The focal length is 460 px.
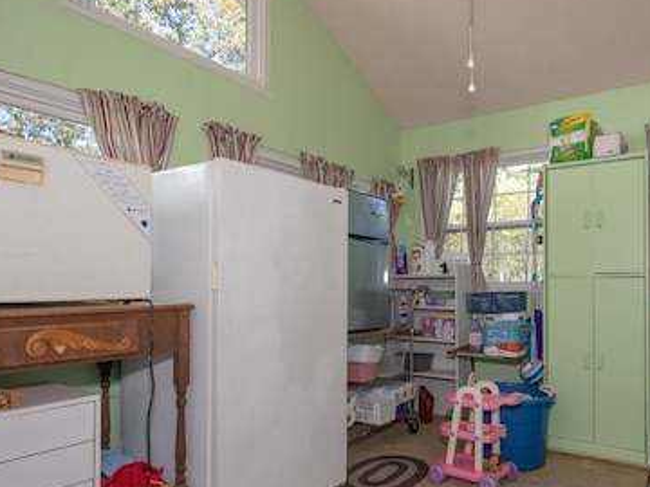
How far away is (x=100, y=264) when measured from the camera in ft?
5.81

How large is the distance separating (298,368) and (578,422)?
203 centimetres

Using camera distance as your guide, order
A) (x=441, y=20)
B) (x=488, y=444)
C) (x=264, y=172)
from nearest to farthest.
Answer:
(x=264, y=172), (x=488, y=444), (x=441, y=20)

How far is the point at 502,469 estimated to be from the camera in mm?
2436

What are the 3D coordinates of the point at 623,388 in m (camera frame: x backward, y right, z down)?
(-2.63, 1.94, 0.94)

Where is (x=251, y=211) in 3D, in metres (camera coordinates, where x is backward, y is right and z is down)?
(-2.02, -0.27, -0.12)

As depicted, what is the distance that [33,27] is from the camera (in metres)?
2.36

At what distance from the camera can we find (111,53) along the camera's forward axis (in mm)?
2597

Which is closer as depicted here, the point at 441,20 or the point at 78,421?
the point at 78,421

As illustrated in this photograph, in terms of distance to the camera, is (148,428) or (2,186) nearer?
(2,186)

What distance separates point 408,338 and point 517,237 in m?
1.27

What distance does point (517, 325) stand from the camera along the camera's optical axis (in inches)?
123

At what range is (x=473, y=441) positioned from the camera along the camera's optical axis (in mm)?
2487

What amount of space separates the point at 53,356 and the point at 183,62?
1875 millimetres

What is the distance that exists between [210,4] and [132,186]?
1819 millimetres

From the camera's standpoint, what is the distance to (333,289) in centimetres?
236

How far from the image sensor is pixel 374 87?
4.13m

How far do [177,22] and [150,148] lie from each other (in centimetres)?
87

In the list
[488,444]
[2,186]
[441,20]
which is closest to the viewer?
[2,186]

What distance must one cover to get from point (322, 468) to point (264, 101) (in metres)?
2.31

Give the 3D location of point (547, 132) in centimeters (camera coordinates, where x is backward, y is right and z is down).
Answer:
(-346, 179, -88)

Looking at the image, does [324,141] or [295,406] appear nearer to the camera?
[295,406]

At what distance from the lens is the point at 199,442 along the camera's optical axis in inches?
74.6
